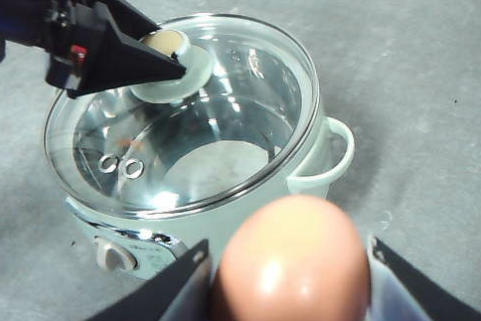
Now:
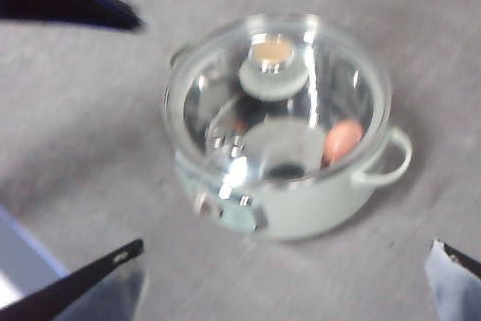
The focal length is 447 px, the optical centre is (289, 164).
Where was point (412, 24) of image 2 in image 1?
[338, 18]
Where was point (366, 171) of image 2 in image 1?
[305, 172]
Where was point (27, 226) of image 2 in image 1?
out of view
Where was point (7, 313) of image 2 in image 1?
on the gripper
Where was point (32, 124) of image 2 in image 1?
out of view
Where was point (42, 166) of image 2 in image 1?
out of view
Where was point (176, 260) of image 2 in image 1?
out of view
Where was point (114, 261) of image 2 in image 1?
on the gripper
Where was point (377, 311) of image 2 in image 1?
out of view
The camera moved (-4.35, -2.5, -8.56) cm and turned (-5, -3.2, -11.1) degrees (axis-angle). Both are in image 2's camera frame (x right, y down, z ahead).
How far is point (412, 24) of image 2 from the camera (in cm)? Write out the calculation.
Match in image 1: (338, 18)
Lens distortion: small
With the camera's turn undone = (338, 18) rotated by (5, 3.2, 11.1) degrees = (398, -13)
Parallax in y = -13 - 24 = -37 px
Pixels from centre = -13 - 164 = -177 px
Depth = (focal length * move down - pixels from centre * move ahead) / parallax = (447 * (-2.5) - (-177) * (-8.56)) / (-37) = (-1117.5 - 1515.12) / (-37) = -2632.62 / (-37) = 71.2 cm
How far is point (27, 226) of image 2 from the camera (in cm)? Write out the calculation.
Match in image 1: out of view, so can't triangulate
Estimated depth ≈ 55.4 cm
